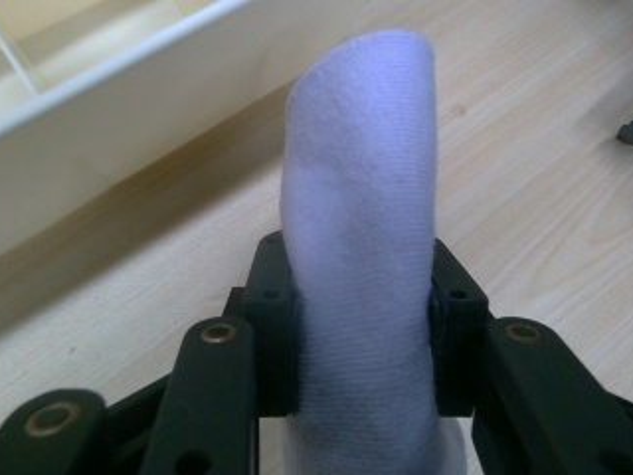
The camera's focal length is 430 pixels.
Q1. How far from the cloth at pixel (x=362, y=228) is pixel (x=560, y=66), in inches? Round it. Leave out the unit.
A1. 7

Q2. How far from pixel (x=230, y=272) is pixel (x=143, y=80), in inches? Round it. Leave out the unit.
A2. 3

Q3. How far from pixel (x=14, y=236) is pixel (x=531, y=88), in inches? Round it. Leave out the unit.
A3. 8

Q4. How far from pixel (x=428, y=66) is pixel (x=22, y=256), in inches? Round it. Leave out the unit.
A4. 5

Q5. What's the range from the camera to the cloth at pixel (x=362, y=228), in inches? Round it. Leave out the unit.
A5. 3

